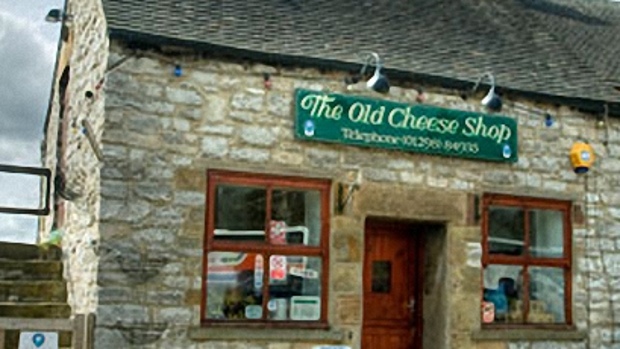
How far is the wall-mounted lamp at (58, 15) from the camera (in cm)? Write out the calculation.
Edges: (45, 16), (70, 16)
Real size ≈ 32.7 cm
Size in pixels = 70 − 45 = 25 px
Focal length ≈ 750 px
Depth = focal length × real size ÷ size in pixels = 750 × 32.7 ÷ 25 = 981.0 cm
